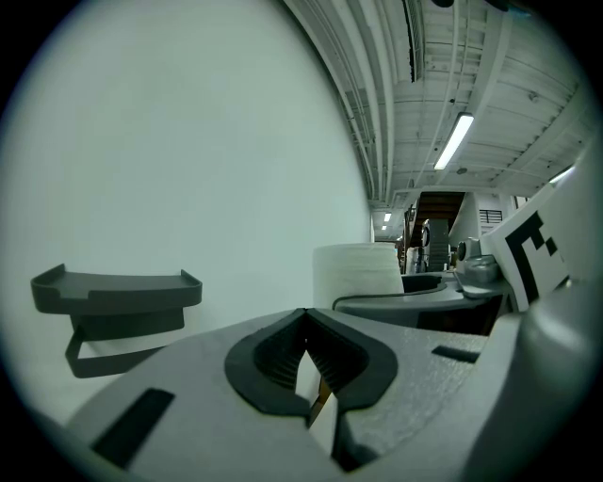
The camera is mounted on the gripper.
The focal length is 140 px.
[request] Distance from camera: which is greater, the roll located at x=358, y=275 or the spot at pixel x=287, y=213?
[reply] spot at pixel x=287, y=213
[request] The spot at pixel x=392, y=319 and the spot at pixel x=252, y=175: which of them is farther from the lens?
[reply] spot at pixel x=252, y=175
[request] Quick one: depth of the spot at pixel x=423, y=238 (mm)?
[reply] 3078
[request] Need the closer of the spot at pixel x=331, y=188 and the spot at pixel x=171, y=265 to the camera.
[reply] spot at pixel x=171, y=265
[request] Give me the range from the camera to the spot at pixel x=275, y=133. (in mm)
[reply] 366
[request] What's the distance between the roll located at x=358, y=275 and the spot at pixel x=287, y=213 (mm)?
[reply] 358
